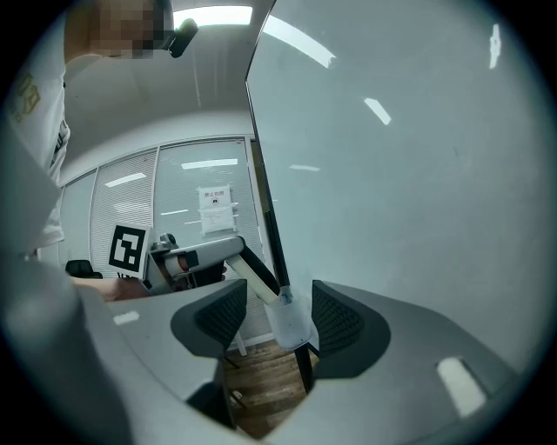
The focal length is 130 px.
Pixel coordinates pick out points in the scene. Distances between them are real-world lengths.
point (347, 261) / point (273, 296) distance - 121mm
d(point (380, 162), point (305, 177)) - 100mm
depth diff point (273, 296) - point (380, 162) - 100mm
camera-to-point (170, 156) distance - 1154mm
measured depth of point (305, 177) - 172mm
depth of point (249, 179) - 1377mm
